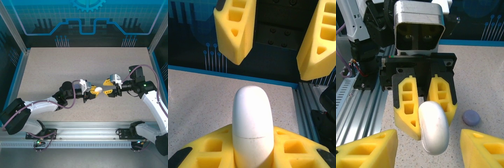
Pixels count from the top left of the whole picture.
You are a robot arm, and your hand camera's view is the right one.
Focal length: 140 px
> left shift needed to align gripper with the rail @ (353, 105)? (yes/no)
Yes.
> gripper pushed 0.12 m where it points... still short of the rail @ (353, 105)? (yes/no)
Yes.
> How much do the fingers need to go left or right to get in line with the case @ (433, 127)?
Right: 0.004 m.
> Tell me how far into the scene the case @ (433, 127) sits, measured from the camera.
0.111 m.
